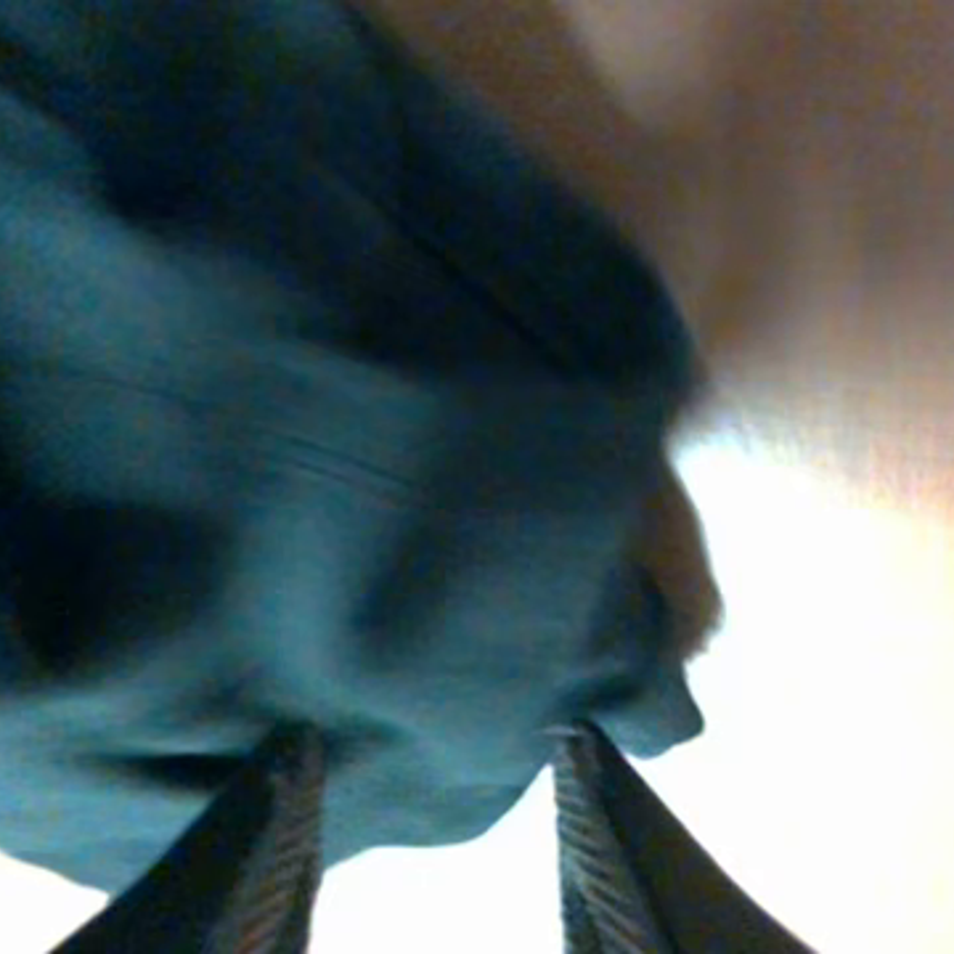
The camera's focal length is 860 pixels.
- How much approach distance remains between the fingertips and the dark cloth located at (141, 369)?
A. 2 cm
B. 7 cm
C. 1 cm
D. 4 cm
- D
- Say whether the dark cloth located at (141, 369) is left of the gripper.
A. No
B. Yes
- B
